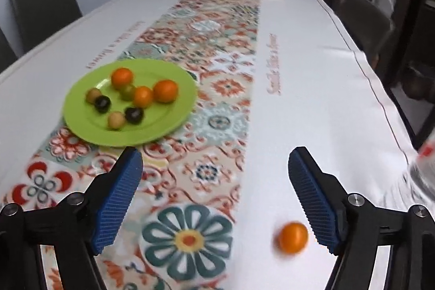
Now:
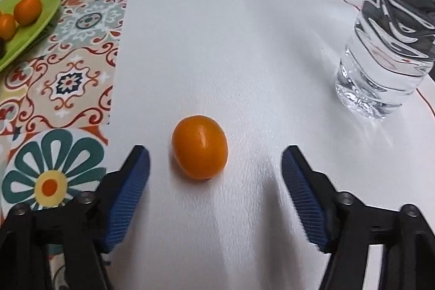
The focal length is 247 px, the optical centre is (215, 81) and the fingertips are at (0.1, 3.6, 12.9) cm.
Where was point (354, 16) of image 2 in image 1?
[402, 166]
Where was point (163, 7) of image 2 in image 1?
[277, 130]
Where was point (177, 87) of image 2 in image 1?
[284, 197]
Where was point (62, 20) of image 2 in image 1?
[194, 110]
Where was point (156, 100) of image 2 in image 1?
[270, 203]
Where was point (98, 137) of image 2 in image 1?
[229, 217]
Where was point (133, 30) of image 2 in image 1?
[255, 144]
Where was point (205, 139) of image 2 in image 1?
[300, 234]
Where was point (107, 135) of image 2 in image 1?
[235, 217]
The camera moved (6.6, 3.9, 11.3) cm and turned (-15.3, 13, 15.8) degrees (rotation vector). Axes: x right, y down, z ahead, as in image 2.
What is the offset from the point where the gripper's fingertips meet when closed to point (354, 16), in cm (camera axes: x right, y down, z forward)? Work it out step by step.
In image 1: (402, 166)
Lens distortion: too large to triangulate
Estimated depth ≈ 23.6 cm
Right of the camera ≈ 15.4 cm
Down from the camera ≈ -7.2 cm
Offset = (right, down, depth) − fingertips = (15.4, -7.2, 23.6) − (0.1, 3.6, 12.9) = (15.3, -10.8, 10.7) cm
Between the fingers? no
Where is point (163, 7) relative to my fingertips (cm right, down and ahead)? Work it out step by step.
In image 1: (277, 130)
Lens distortion: too large to triangulate
Estimated depth ≈ 24.5 cm
Right of the camera ≈ -5.5 cm
Down from the camera ≈ -7.8 cm
Offset = (right, down, depth) − fingertips = (-5.5, -7.8, 24.5) − (0.1, 3.6, 12.9) = (-5.6, -11.4, 11.6) cm
Between the fingers? no
